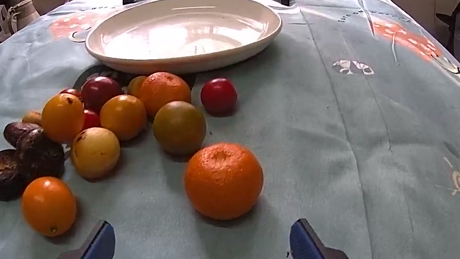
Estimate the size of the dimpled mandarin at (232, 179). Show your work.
Physical size: about 4.5 cm
Edges: (185, 189), (263, 173)
Size in the image = sqrt((263 - 185)^2 + (189 - 173)^2) = 80 px
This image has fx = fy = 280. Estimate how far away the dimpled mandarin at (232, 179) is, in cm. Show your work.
Distance = focal length * physical size / size in the image = 280 * 4.5 / 80 = 15.8 cm
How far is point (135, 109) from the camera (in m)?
0.21
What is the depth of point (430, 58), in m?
0.29
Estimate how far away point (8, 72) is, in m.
0.35
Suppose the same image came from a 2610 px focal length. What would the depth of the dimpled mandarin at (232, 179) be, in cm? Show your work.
Distance = focal length * physical size / size in the image = 2610 * 4.5 / 80 = 146.8 cm
